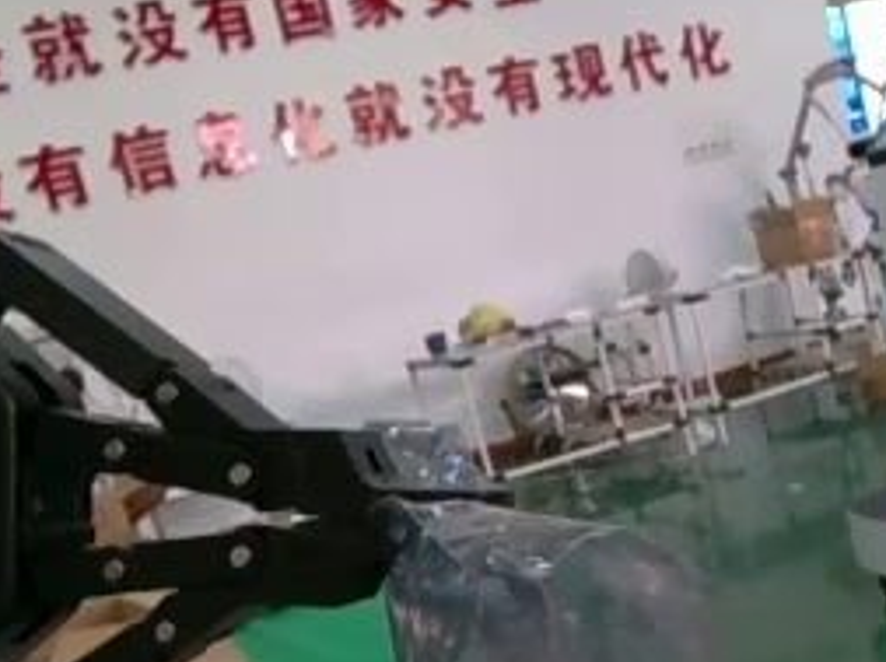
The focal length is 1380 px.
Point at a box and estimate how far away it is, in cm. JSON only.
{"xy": [796, 232], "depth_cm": 574.3}
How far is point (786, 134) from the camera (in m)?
6.481
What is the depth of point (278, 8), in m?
5.636
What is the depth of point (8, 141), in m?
5.378
